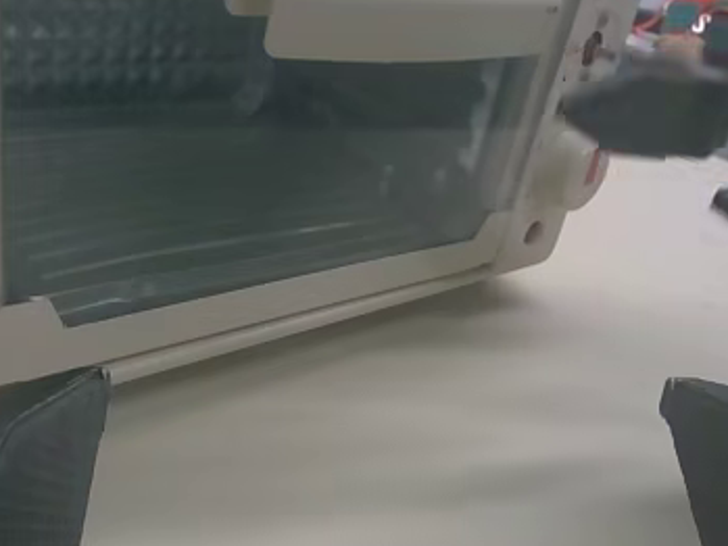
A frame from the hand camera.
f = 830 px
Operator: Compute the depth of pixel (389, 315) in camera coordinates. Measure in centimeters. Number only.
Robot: 39.0
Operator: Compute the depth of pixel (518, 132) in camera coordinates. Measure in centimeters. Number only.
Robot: 36.4
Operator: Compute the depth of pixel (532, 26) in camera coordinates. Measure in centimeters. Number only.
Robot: 29.7
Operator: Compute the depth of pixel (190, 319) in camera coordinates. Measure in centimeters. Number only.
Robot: 29.1
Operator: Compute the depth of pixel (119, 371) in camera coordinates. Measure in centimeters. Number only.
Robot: 27.5
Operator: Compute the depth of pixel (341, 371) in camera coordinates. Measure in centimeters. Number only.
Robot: 34.4
